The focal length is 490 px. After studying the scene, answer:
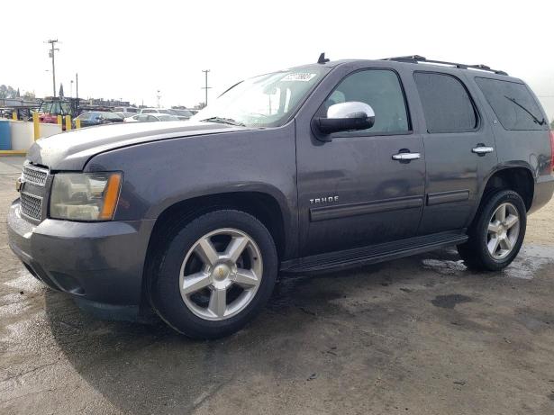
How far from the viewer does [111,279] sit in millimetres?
2546

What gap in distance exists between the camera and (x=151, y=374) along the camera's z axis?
2.55 m

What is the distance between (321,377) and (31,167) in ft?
7.00

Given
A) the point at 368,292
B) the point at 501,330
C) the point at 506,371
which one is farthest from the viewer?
the point at 368,292

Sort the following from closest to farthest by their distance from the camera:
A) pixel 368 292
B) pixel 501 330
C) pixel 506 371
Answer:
pixel 506 371 → pixel 501 330 → pixel 368 292

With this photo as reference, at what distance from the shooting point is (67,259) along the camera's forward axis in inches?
98.1

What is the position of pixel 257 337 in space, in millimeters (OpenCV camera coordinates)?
(-123, 803, 3015)

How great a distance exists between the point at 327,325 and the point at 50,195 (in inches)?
73.2

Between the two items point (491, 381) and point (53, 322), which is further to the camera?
point (53, 322)

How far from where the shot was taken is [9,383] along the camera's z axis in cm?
246

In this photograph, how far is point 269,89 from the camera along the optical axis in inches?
145

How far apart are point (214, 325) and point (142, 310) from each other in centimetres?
42

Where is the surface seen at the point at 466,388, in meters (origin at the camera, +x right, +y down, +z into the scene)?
(0.97, 0.93, 2.49)

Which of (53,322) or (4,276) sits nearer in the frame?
(53,322)

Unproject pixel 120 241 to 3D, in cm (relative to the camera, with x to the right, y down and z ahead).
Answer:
(-81, 18, 251)

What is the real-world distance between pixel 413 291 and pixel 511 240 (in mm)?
1346

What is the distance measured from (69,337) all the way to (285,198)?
1.55m

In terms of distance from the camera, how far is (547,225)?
689 centimetres

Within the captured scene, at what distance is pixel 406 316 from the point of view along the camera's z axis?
342cm

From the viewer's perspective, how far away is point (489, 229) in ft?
14.6

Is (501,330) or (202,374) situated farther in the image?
(501,330)

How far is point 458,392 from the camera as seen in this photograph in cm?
245

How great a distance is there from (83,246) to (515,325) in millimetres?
2824
